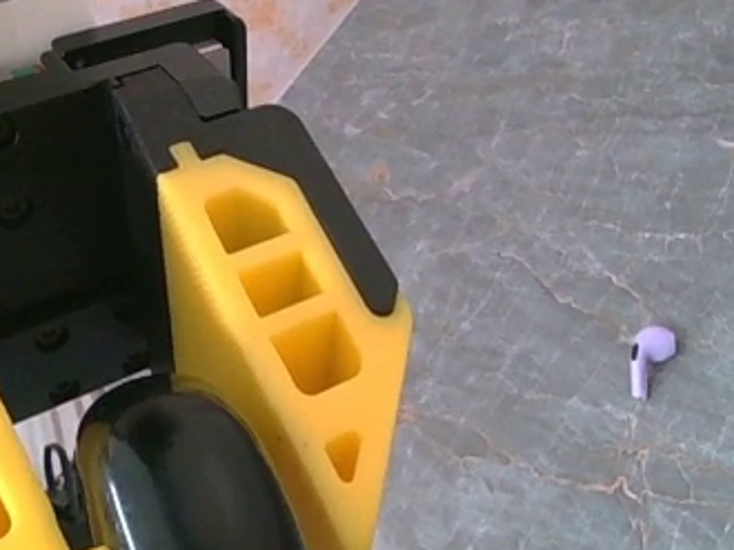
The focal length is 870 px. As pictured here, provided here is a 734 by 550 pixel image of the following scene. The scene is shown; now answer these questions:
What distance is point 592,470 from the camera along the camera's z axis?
1.293 feet

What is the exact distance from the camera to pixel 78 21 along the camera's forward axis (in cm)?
14.6

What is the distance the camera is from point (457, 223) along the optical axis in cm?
51.7

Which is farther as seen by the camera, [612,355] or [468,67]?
[468,67]

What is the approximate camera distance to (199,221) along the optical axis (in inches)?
4.82

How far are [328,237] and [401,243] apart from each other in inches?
16.31

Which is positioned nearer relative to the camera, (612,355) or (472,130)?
(612,355)

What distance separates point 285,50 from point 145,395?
28.62 inches

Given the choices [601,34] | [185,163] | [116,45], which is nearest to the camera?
[185,163]

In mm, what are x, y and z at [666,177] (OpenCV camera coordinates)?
(142, -47, 443)

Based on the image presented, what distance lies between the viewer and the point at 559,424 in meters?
0.415

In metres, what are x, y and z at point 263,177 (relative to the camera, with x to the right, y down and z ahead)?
(-0.016, -0.015, 0.129)

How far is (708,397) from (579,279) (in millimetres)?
91

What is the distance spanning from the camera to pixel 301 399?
0.371 ft

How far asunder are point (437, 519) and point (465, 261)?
0.145 m

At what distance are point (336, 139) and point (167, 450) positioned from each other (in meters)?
0.557

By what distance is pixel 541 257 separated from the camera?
1.531ft

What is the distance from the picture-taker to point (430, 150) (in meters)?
0.562

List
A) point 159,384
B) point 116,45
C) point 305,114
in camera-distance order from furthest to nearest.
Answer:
1. point 305,114
2. point 116,45
3. point 159,384

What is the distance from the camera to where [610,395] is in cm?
40.6

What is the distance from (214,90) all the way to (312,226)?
0.028 metres

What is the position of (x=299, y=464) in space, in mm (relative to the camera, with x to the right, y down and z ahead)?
(-9, 24, 110)

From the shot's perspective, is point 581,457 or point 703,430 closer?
point 703,430
